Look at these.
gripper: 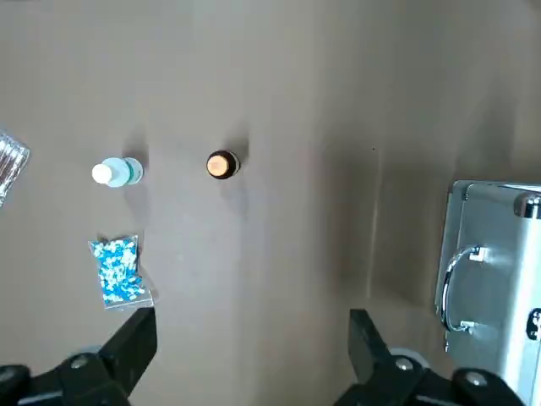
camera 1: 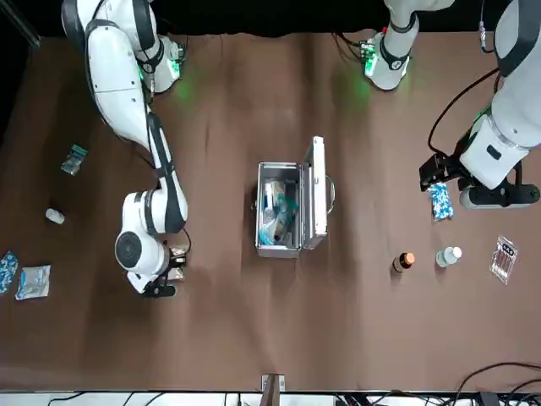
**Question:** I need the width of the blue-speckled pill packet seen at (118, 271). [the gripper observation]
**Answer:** around 7.9 centimetres

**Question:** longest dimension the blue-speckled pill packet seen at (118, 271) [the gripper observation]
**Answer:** around 13.3 centimetres

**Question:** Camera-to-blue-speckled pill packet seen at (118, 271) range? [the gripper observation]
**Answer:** around 58.9 centimetres

